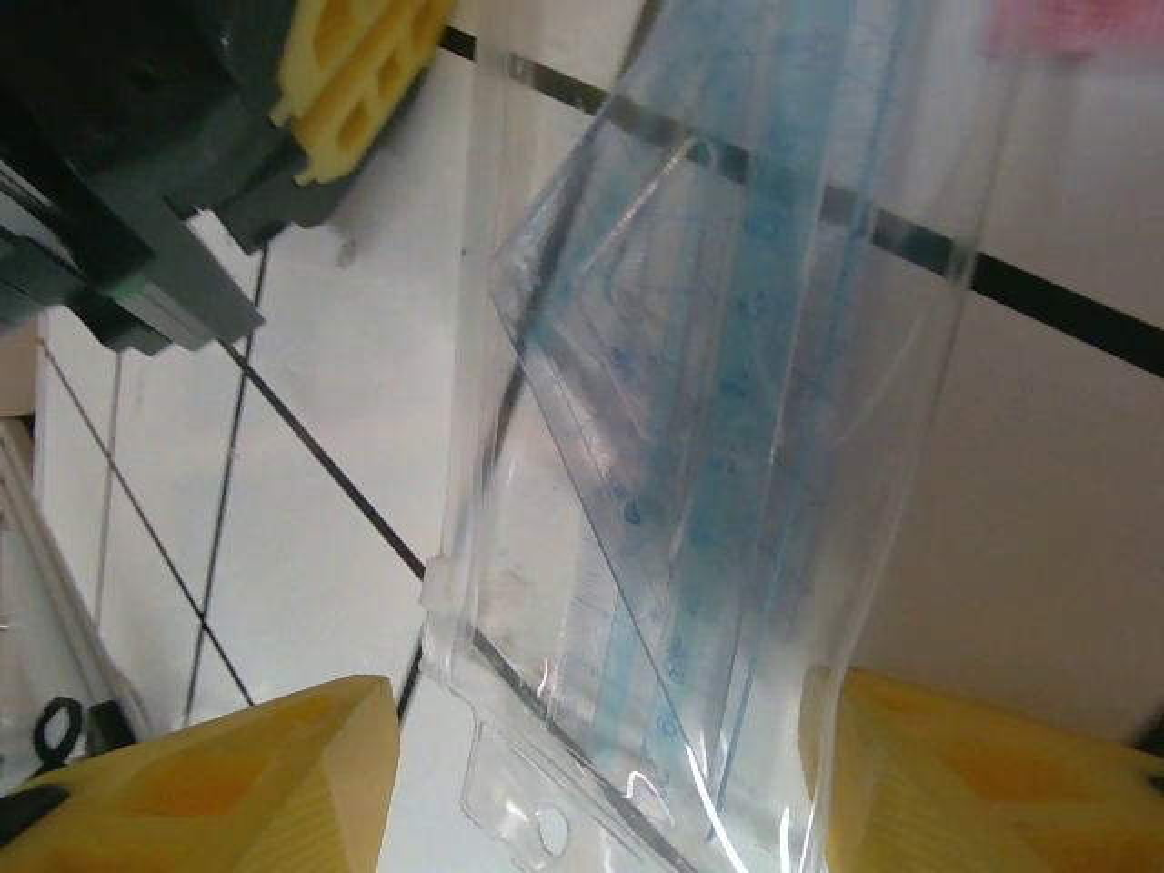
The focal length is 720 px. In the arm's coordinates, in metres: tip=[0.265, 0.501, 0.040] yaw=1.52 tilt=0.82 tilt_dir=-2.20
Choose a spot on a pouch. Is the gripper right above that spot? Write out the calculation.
Pouch: at (728, 419)
Going straight down, the gripper lands at: (697, 660)
Offset right in the image: about 0.006 m
Offset up in the image: about 0.037 m
Image right, in the arm's axes = (cos(yaw), sin(yaw)) = (cos(1.52), sin(1.52)) = (0.051, 0.999)
Image up, in the arm's axes = (-sin(yaw), cos(yaw)) = (-0.999, 0.051)
Move = offset right * image right + offset up * image up = 0.006 * (0.051, 0.999) + 0.037 * (-0.999, 0.051) = (-0.037, 0.008) m
Goal = tip + move = (0.265, 0.501) + (-0.037, 0.008) = (0.228, 0.509) m
Length of the move = sqrt((-0.037)^2 + 0.008^2) = 0.038 m
Lined up (within 0.02 m)? 0.038 >= 0.02, so no
